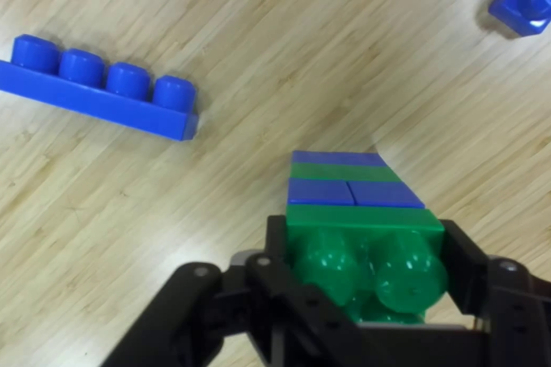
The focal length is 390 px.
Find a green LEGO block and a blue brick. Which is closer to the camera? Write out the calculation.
Green LEGO block: at (304, 170), depth: about 23.1 cm
Blue brick: at (313, 192), depth: about 18.8 cm
Compare the depths: 18.8 < 23.1
Closer to the camera: blue brick
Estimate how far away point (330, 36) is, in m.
0.266
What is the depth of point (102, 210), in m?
0.311
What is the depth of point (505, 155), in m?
0.287
